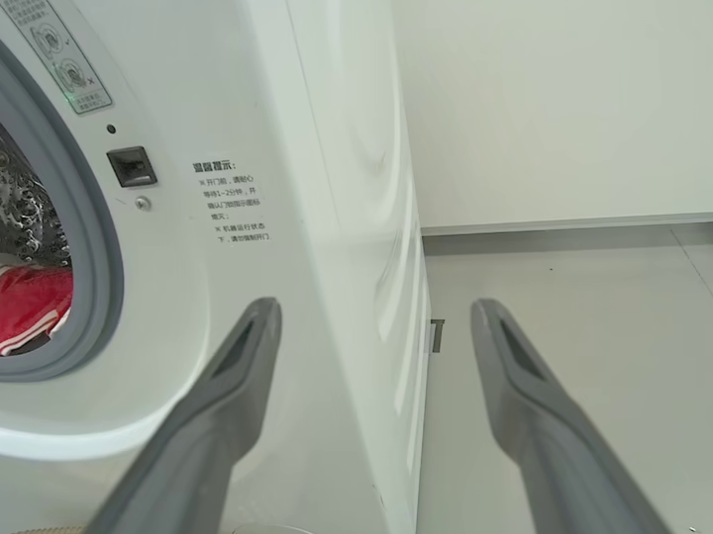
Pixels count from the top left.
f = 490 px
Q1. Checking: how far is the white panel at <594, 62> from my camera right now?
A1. around 29.8 inches

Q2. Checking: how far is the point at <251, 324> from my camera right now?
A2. around 3.9 inches

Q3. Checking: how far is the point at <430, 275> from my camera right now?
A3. around 38.5 inches

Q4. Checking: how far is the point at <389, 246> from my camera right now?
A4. around 19.2 inches

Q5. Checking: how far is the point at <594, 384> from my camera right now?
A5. around 26.7 inches

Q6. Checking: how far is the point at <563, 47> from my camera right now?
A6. around 29.7 inches

